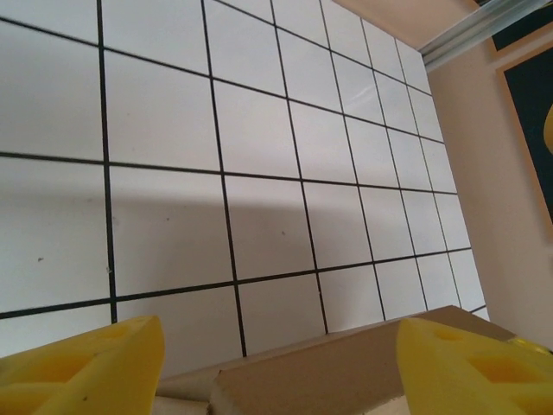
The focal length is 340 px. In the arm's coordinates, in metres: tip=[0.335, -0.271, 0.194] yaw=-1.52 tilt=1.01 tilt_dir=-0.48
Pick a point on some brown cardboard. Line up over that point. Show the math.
Brown cardboard: at (346, 375)
Going straight down, the gripper lands at: (106, 334)
Gap right in the image ≈ 0.056 m
Gap up in the image ≈ -0.016 m
Image right, in the arm's axes = (cos(yaw), sin(yaw)) = (cos(-1.52), sin(-1.52)) = (0.051, -0.999)
Image up, in the arm's axes = (-sin(yaw), cos(yaw)) = (0.999, 0.051)
Move = gap right · image right + gap up · image up = 0.056 · (0.051, -0.999) + (-0.016) · (0.999, 0.051) = (-0.013, -0.057) m
Goal = tip + move = (0.335, -0.271) + (-0.013, -0.057) = (0.322, -0.328) m
Distance to move = √((-0.013)² + (-0.057)²) = 0.058 m
Lined up already (within 0.02 m)? 0.058 ≥ 0.02, so no
